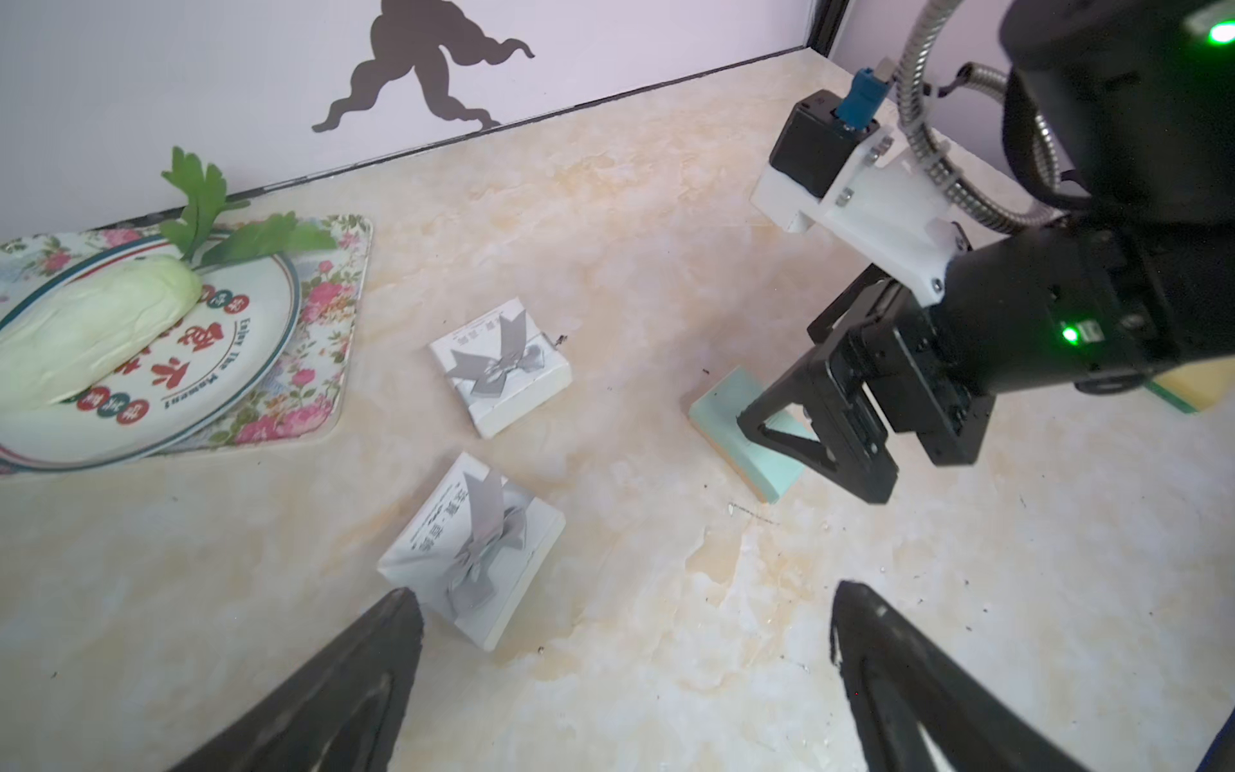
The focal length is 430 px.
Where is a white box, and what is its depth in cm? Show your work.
Position in the image: (503, 365)
Edge pixels: (458, 392), (549, 340)
Size in pixels = √((549 − 458)² + (392 − 340)²) = 105 px
Actual size ≈ 7.0 cm
Distance = focal length × actual size ÷ size in pixels = 430 × 7.0 ÷ 105 = 28.7 cm
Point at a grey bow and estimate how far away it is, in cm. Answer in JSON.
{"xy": [499, 526], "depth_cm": 23.9}
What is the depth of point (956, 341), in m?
0.174
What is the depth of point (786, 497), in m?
0.303
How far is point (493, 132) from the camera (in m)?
0.540
